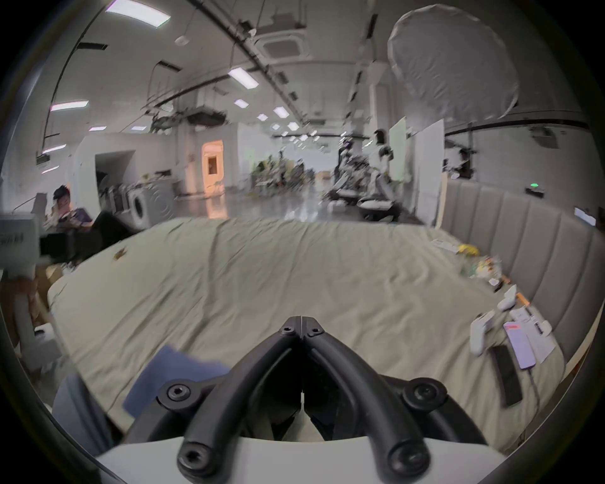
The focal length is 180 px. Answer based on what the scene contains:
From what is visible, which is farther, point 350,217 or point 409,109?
point 409,109

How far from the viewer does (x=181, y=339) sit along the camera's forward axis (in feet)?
0.891

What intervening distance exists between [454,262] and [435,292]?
0.872ft

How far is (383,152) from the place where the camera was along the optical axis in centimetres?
233.0

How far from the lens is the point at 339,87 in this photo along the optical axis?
16.825 ft

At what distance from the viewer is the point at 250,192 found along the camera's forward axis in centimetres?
583.8

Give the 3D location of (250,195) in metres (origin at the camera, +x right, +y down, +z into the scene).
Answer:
(-1.742, -1.572, 5.660)

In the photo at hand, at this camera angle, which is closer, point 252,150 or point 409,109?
point 409,109

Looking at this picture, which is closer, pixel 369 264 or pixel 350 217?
pixel 369 264

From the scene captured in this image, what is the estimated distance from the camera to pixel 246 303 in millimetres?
396

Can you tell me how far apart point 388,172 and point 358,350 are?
2905 mm

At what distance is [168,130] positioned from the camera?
516.0 centimetres

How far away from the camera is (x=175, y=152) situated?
5628 mm

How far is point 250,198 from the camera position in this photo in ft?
16.922

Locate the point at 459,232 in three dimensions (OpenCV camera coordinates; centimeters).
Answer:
(86.4, -5.4, 73.4)

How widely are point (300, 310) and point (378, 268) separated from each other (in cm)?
31.2

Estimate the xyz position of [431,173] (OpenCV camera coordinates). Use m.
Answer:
(2.064, -1.103, 2.256)

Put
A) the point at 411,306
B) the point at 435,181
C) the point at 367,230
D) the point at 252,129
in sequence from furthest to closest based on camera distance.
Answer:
the point at 252,129
the point at 435,181
the point at 367,230
the point at 411,306

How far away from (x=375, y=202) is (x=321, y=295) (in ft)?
8.682

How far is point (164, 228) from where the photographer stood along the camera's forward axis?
94.6 cm

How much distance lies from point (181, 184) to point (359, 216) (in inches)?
277.33

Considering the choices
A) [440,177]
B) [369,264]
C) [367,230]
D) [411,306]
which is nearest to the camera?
[411,306]

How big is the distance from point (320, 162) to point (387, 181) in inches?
190.21
